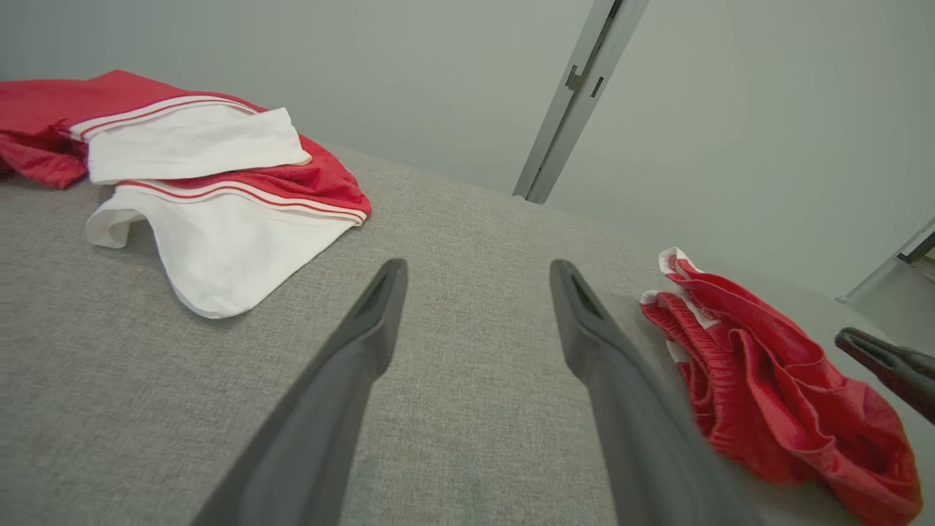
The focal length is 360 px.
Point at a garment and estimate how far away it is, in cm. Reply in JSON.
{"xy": [793, 418], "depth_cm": 17.3}
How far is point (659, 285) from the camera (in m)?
0.35
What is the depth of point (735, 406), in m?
0.19
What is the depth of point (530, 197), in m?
0.75
